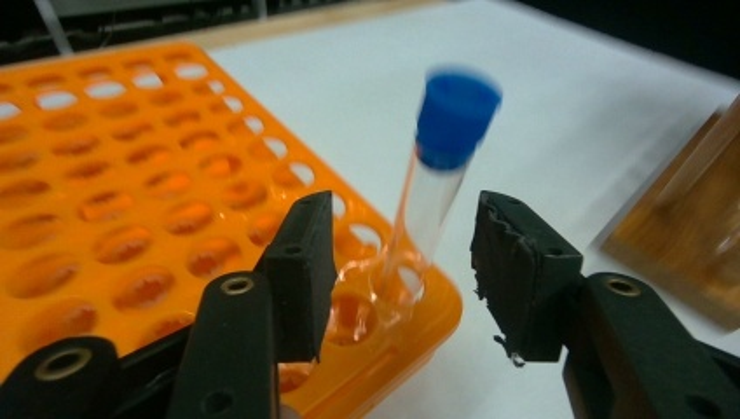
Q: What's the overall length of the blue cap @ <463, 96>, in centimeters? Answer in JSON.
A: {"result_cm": 2.2}
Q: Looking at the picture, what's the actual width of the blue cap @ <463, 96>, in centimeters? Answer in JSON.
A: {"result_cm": 1.4}
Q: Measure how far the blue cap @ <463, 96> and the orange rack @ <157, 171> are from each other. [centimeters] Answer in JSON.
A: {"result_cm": 13.3}
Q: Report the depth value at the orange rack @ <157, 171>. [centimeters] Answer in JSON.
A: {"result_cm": 15.7}
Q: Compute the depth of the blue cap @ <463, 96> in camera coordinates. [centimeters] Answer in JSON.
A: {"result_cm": 7.9}
